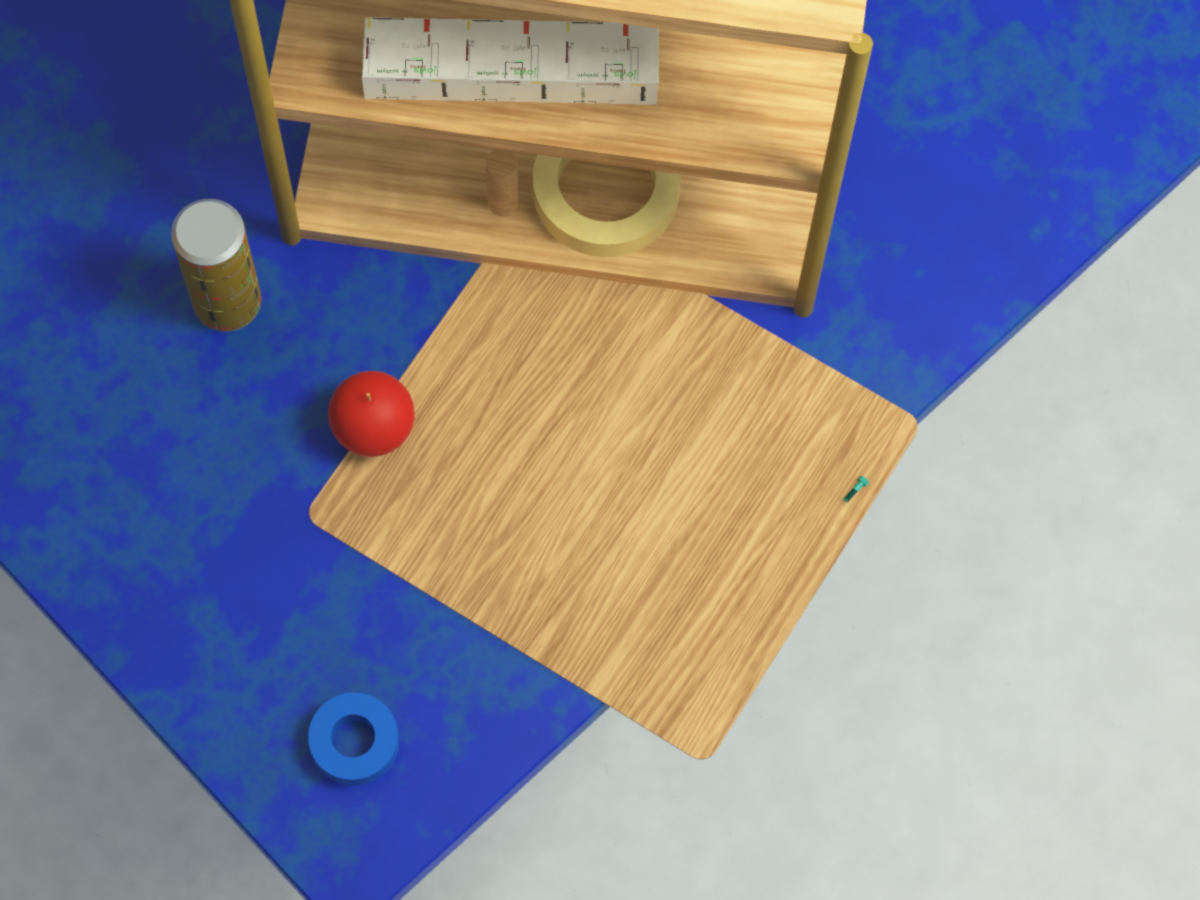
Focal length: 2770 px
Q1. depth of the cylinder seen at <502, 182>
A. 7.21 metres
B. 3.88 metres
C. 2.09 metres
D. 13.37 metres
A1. C.

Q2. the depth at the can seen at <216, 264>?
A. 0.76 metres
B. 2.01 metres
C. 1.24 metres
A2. B.

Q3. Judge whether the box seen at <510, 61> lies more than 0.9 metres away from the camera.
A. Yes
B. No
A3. A.

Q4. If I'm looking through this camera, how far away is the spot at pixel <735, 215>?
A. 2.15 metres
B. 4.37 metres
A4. A.

